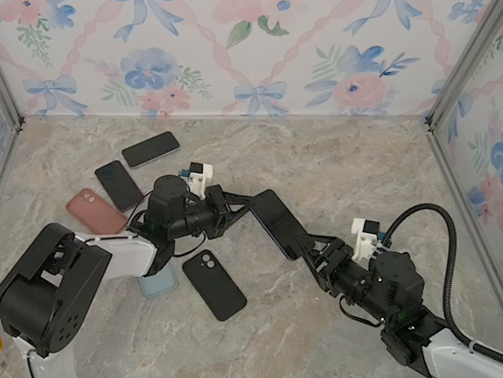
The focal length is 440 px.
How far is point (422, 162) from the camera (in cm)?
114.6
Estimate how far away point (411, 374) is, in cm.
82.0
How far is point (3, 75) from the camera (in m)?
1.146
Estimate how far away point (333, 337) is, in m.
0.864
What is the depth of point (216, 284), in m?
0.934
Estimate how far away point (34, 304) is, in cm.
49.3
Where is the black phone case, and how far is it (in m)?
(211, 280), 0.936 m
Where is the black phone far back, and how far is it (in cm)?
(142, 153), 115.0 cm
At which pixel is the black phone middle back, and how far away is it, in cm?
(123, 191), 108.6 cm
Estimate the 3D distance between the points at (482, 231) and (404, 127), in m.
0.330
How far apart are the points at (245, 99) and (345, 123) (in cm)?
29.4
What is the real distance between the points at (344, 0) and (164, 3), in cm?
41.4
